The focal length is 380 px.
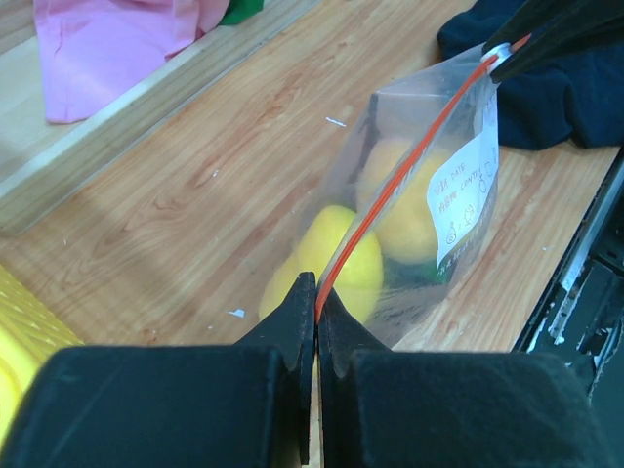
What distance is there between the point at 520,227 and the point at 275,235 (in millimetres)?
267

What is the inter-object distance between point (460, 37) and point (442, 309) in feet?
1.112

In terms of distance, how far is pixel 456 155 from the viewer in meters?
0.210

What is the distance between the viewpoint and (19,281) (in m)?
0.364

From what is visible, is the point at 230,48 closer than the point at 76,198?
No

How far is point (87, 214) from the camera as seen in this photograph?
39.6 centimetres

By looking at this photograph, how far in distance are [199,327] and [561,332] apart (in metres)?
0.351

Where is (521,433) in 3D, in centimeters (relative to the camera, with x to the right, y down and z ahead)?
(1.7, 1.6, 3.0)

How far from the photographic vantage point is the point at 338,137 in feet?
1.488

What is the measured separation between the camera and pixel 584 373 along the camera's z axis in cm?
35.0

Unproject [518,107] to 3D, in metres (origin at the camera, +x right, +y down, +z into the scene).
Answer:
(0.235, -0.143, 0.429)

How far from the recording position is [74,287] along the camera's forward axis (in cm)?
36.4

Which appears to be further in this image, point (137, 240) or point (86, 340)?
point (137, 240)

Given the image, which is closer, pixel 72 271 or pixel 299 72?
pixel 72 271

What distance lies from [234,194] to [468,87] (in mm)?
270

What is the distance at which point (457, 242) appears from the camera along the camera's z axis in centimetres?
22.1

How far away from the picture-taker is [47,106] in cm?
43.9
